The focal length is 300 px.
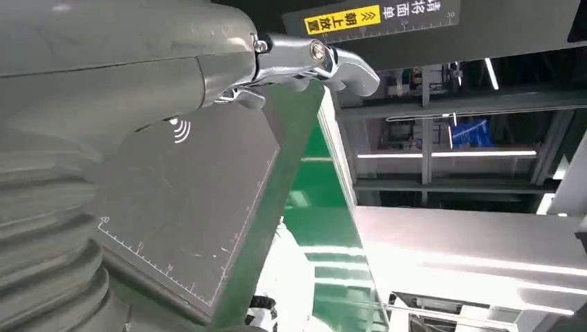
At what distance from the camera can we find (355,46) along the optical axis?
366 mm

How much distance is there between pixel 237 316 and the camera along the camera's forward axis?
460 mm
